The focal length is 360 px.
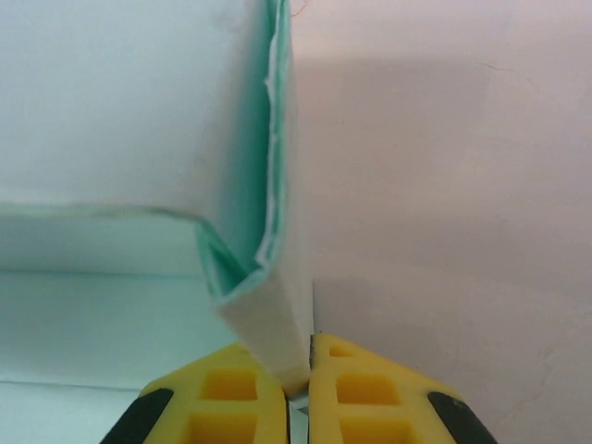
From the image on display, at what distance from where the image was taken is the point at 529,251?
11.6 centimetres

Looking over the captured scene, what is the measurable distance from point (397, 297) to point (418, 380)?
55 mm

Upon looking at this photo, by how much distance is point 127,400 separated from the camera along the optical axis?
0.418ft

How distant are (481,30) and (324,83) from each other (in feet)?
0.222

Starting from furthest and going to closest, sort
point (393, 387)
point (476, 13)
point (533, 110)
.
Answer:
point (476, 13) → point (533, 110) → point (393, 387)

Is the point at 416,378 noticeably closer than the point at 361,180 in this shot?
Yes

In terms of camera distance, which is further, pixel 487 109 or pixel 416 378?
pixel 487 109

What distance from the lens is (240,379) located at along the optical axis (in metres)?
0.071

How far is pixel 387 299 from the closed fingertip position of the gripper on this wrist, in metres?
0.041

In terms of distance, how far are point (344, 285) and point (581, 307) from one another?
0.071 metres

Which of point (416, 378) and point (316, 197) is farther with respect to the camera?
point (316, 197)

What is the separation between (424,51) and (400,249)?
0.287ft

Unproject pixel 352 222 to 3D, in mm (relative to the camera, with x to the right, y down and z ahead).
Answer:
(21, 0, 134)

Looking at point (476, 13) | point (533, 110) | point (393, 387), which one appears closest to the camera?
point (393, 387)

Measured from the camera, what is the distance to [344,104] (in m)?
0.152

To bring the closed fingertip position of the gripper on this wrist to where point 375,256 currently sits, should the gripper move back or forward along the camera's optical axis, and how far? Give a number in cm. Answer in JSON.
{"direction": "forward", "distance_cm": 3.3}

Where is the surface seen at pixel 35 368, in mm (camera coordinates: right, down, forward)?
(-100, 56, 139)

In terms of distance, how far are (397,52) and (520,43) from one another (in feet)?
0.155

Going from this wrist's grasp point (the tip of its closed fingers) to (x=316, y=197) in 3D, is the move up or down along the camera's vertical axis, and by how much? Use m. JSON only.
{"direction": "up", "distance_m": 0.043}

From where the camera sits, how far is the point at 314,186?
14.2cm

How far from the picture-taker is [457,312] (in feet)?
0.378

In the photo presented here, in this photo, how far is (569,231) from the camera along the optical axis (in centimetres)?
11.5

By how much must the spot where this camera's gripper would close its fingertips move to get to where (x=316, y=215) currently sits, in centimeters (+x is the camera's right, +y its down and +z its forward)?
(0.7, -3.6, 4.4)

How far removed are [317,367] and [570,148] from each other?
0.118 meters

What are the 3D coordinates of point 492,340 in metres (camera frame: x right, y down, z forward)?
(0.061, 0.036, 0.110)

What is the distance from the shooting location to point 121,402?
0.128 m

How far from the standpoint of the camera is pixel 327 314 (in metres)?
0.124
